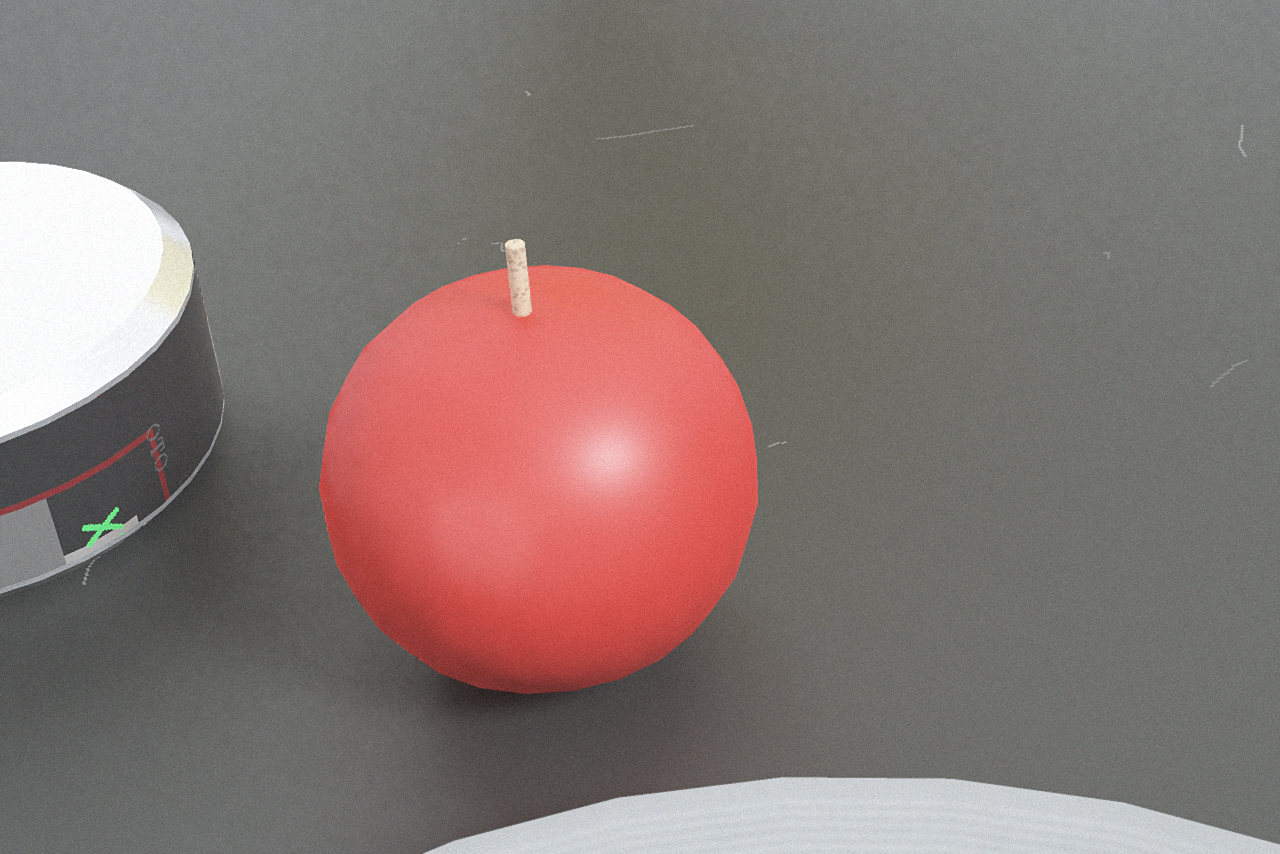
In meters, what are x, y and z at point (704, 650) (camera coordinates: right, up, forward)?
(0.009, -0.032, 0.270)

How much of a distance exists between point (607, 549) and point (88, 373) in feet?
0.301

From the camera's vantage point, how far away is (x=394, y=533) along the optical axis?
235 millimetres

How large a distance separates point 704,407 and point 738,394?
1.3cm

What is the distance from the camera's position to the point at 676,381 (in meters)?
0.240

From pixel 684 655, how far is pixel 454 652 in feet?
0.135

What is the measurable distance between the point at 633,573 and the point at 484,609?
0.063 ft

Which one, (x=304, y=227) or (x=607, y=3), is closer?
(x=304, y=227)

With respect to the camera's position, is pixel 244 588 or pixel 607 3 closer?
pixel 244 588

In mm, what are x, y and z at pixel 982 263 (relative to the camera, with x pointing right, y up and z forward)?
(63, 30, 347)

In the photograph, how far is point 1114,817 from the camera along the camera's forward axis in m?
0.215

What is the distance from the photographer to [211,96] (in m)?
0.419

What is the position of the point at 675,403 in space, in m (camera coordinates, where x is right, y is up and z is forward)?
(0.005, 0.003, 0.238)

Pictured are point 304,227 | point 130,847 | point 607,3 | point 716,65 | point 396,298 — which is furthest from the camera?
point 607,3

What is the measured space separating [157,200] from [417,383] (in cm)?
16.6

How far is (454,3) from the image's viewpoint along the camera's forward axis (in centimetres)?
45.1

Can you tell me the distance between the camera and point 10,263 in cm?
29.8

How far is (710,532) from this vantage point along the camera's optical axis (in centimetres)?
24.1

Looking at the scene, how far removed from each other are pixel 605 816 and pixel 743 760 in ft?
0.126

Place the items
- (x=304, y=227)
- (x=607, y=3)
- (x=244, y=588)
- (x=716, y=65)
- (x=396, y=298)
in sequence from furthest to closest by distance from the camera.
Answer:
(x=607, y=3)
(x=716, y=65)
(x=304, y=227)
(x=396, y=298)
(x=244, y=588)

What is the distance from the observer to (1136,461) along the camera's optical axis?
0.299 metres

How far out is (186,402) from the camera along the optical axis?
297 millimetres

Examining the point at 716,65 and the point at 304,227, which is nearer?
the point at 304,227
